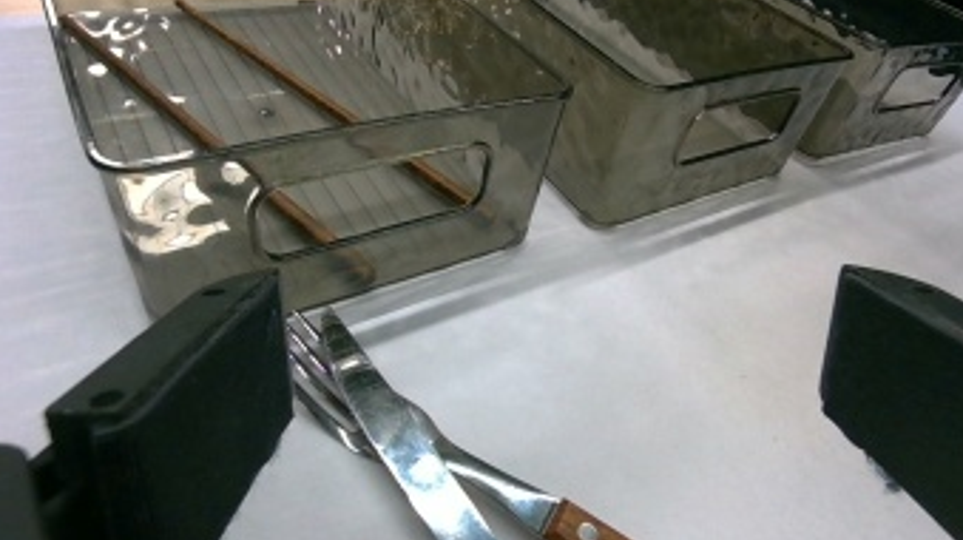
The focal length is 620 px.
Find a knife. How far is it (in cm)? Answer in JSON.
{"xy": [401, 439], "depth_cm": 18.8}
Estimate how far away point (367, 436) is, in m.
0.187
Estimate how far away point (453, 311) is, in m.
0.240
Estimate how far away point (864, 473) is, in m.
0.220
